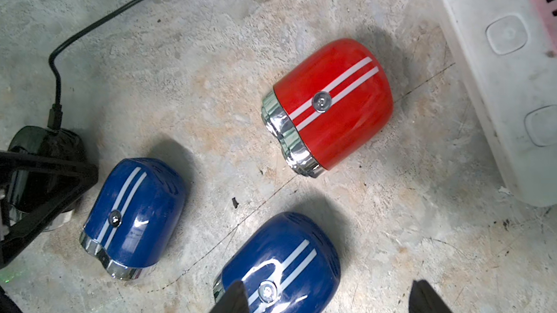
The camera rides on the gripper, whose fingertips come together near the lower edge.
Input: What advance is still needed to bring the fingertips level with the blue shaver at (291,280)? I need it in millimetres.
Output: 47
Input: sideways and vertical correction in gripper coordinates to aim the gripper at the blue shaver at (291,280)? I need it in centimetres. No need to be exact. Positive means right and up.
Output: [-2, -5]
